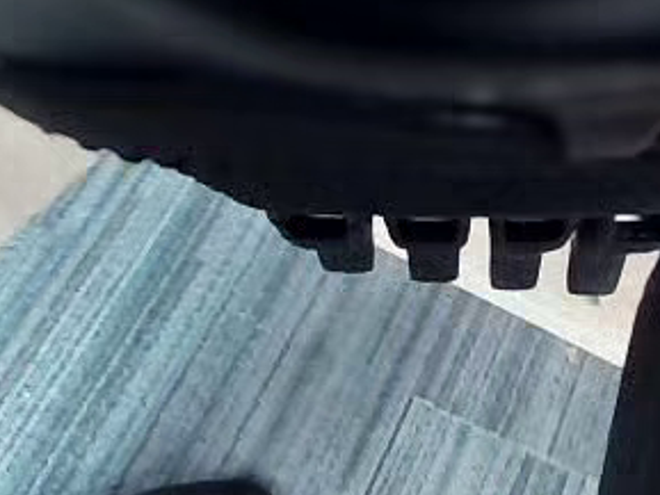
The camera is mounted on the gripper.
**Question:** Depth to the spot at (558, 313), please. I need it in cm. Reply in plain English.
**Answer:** The distance between the lens and the spot at (558, 313) is 59.0 centimetres.

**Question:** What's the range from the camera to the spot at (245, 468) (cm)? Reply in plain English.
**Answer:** From the viewpoint of this photo, the spot at (245, 468) is 56.9 centimetres away.

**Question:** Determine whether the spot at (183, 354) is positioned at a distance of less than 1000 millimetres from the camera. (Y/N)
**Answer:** Y.

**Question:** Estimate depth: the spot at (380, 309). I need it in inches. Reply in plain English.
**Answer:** The z-distance from the camera to the spot at (380, 309) is 24.3 inches.

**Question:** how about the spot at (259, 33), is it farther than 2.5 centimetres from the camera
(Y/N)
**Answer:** Y.

